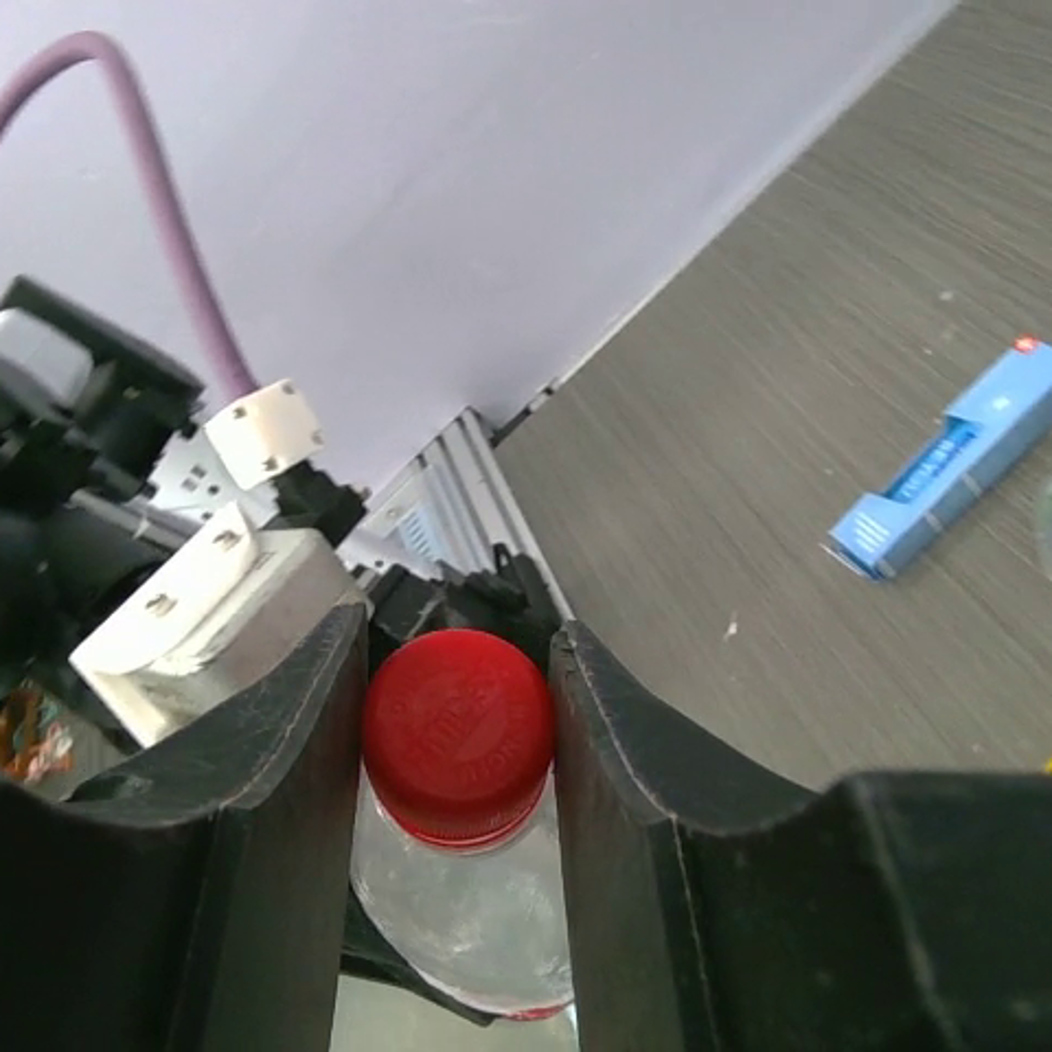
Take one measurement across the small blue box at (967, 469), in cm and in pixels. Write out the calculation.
Real span: about 4.4 cm
Opposite edges: (934, 436), (986, 489)
Span in the image = sqrt((986 - 934)^2 + (489 - 436)^2) = 74 px
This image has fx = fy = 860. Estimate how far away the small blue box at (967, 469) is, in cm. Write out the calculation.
Distance from the camera = focal length * real span / span in the image = 860 * 4.4 / 74 = 51.1 cm
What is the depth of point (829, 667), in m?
0.532
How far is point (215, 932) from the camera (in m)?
0.062
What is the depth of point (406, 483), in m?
0.916
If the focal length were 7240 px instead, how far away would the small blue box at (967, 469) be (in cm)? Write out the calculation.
Distance from the camera = focal length * real span / span in the image = 7240 * 4.4 / 74 = 430.5 cm
